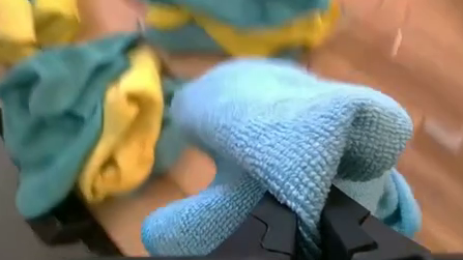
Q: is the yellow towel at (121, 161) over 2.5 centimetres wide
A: Yes.
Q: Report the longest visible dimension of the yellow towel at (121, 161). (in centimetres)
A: 16.5 centimetres.
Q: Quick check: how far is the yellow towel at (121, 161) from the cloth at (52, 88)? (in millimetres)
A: 97 millimetres.
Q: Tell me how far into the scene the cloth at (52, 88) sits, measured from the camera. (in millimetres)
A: 326 millimetres.
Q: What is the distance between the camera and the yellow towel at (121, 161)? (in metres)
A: 0.334 metres.
